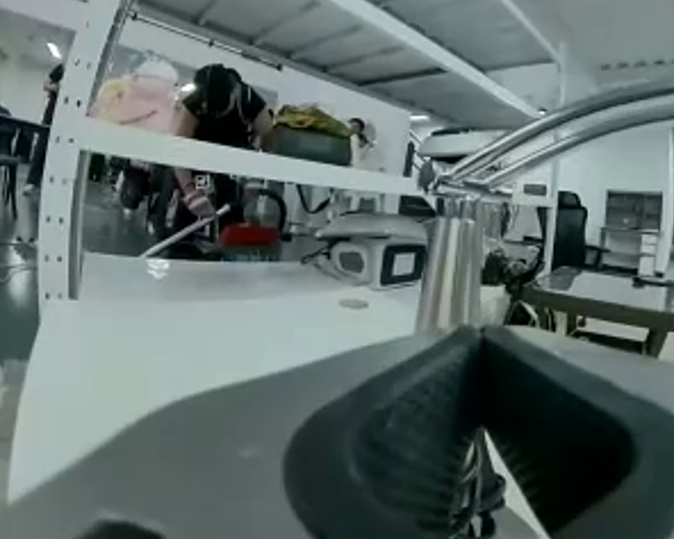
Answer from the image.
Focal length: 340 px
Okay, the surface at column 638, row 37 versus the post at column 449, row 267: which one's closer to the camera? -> Closer: the post at column 449, row 267
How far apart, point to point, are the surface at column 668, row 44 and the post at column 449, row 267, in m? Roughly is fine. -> Approximately 4.09 m.
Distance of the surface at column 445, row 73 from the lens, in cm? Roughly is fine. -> I'd estimate 97 cm.
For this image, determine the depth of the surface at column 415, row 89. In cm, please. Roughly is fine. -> Estimated at 124 cm.
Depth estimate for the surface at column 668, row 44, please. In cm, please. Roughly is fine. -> Its depth is about 178 cm.
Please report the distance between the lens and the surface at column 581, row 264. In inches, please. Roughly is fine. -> It's roughly 103 in from the lens.
